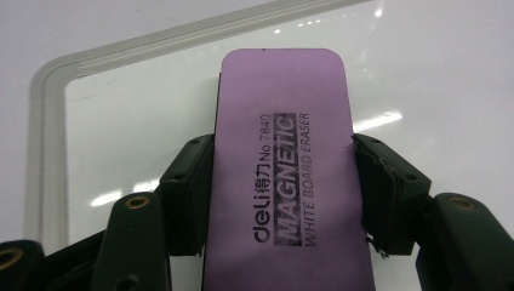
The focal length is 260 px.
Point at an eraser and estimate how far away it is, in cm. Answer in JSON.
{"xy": [287, 245], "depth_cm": 7.6}
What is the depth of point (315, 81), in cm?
9.7
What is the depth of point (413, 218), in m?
0.067
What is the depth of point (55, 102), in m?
0.137
